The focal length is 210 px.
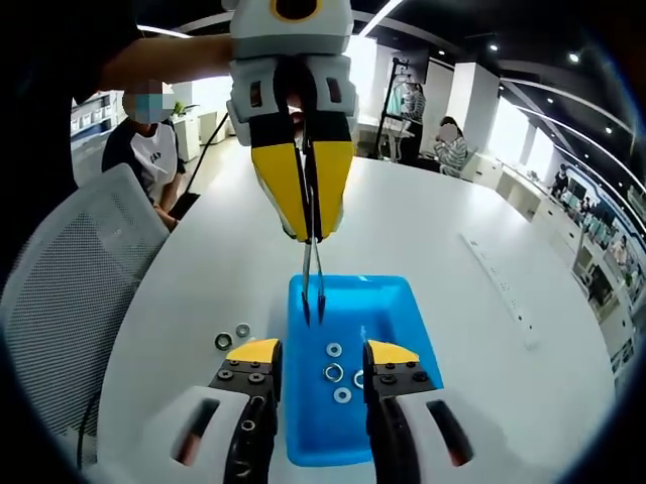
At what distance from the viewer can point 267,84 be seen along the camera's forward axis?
95 millimetres

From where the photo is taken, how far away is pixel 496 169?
2188 millimetres

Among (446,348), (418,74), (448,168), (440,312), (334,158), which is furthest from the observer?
(448,168)

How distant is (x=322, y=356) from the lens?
0.189m

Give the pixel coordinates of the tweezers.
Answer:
[307, 270]

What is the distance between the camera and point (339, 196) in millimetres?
96

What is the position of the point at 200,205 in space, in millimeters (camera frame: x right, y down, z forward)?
(-252, -83, 374)

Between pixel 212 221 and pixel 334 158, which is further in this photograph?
pixel 212 221

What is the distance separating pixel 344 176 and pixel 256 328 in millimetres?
180

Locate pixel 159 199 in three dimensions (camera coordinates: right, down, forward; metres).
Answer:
(-0.649, -0.184, 0.640)

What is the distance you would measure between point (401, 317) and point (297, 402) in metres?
0.133

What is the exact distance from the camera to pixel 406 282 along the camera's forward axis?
20.8 centimetres

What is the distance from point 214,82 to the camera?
2.821 metres

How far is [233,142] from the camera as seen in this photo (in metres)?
3.445

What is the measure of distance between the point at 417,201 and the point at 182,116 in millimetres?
3988

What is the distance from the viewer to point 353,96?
0.103 metres

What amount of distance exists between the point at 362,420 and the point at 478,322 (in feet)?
0.698
